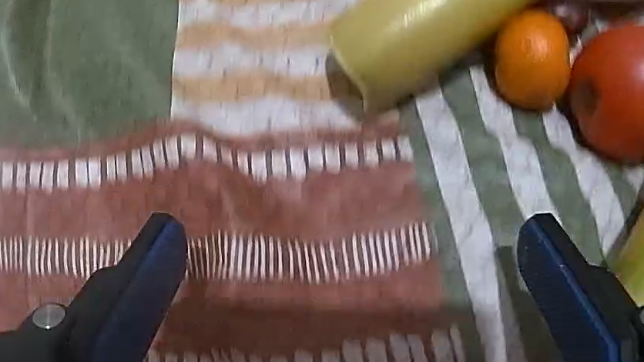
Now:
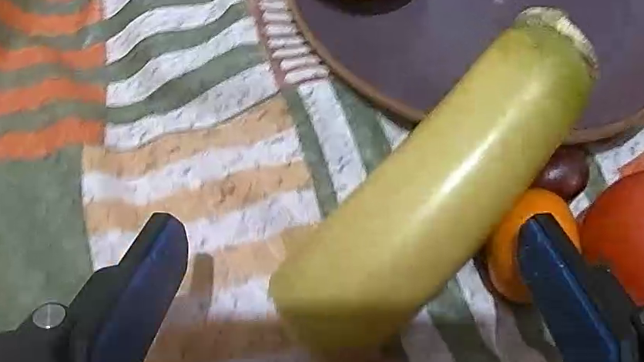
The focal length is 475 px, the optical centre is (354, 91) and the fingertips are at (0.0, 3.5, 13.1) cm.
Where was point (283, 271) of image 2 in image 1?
[330, 31]
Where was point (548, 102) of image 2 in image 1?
out of view
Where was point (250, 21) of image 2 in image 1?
out of view
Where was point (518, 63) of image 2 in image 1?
out of view
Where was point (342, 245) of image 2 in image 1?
[375, 14]
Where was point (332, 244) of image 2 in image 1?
[368, 13]
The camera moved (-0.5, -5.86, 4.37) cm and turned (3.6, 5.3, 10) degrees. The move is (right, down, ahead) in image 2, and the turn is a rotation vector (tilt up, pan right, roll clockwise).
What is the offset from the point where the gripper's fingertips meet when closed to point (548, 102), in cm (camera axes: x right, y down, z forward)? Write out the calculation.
In image 1: out of view, so can't triangulate
Depth ≈ 11.9 cm
Right of the camera ≈ 5.2 cm
Down from the camera ≈ 0.3 cm
Offset = (right, down, depth) − fingertips = (5.2, 0.3, 11.9) − (0.0, 3.5, 13.1) = (5.2, -3.2, -1.2) cm
Would closing now pinch that exact spot? no
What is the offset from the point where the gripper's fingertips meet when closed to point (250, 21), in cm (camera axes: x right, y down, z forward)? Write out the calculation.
In image 1: out of view, so can't triangulate
Depth ≈ 18.3 cm
Right of the camera = (x − centre x) × depth / focal length = (250 − 354) × 18.3 / 475 = -4.0 cm
Down from the camera = (y − centre y) × depth / focal length = (21 − 91) × 18.3 / 475 = -2.7 cm
Offset = (right, down, depth) − fingertips = (-4.0, -2.7, 18.3) − (0.0, 3.5, 13.1) = (-4.0, -6.2, 5.2) cm
Would closing now pinch that exact spot? no
